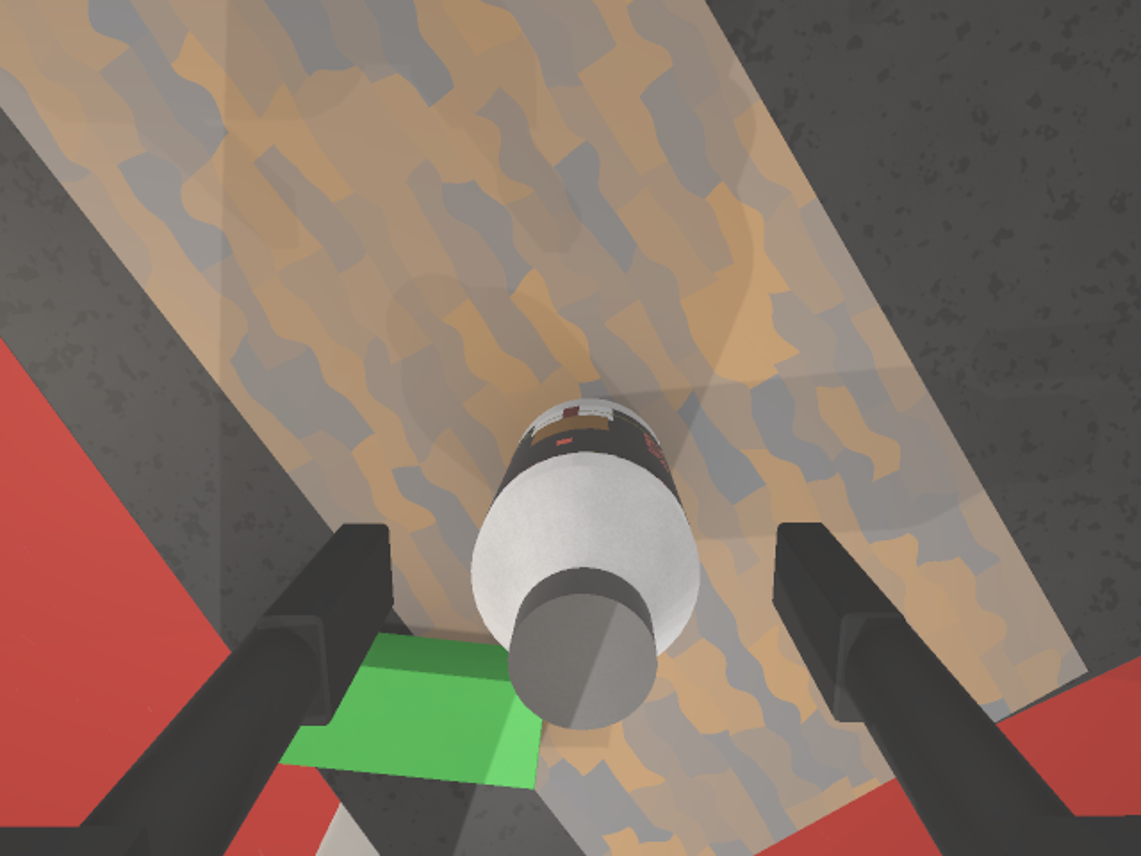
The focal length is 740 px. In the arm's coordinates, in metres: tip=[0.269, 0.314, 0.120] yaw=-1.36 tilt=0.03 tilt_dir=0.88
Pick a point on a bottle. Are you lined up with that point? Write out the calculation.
Bottle: pixel (585, 564)
Going straight down, the gripper lands at: (587, 489)
Gap right in the image ≈ 0.000 m
Gap up in the image ≈ -0.011 m
Image right, in the arm's axes = (cos(yaw), sin(yaw)) = (cos(-1.36), sin(-1.36)) = (0.209, -0.978)
Image up, in the arm's axes = (-sin(yaw), cos(yaw)) = (0.978, 0.209)
Move = gap right · image right + gap up · image up = 0.000 · (0.209, -0.978) + (-0.011) · (0.978, 0.209) = (-0.011, -0.002) m
Goal = tip + move = (0.269, 0.314) + (-0.011, -0.002) = (0.258, 0.312) m
Distance to move = √((-0.011)² + (-0.002)²) = 0.011 m
Lined up (within 0.02 m)? 0.011 < 0.02, so yes
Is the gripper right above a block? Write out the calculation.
Block: pixel (428, 717)
Going straight down, the gripper lands at: (587, 489)
Gap right in the image ≈ -0.061 m
Gap up in the image ≈ -0.113 m
Image right, in the arm's axes = (cos(yaw), sin(yaw)) = (cos(-1.36), sin(-1.36)) = (0.209, -0.978)
Image up, in the arm's axes = (-sin(yaw), cos(yaw)) = (0.978, 0.209)
Move = gap right · image right + gap up · image up = -0.061 · (0.209, -0.978) + (-0.113) · (0.978, 0.209) = (-0.123, 0.036) m
Goal = tip + move = (0.269, 0.314) + (-0.123, 0.036) = (0.146, 0.350) m
Distance to move = √((-0.123)² + 0.036²) = 0.128 m
Lined up (within 0.02 m)? 0.128 ≥ 0.02, so no
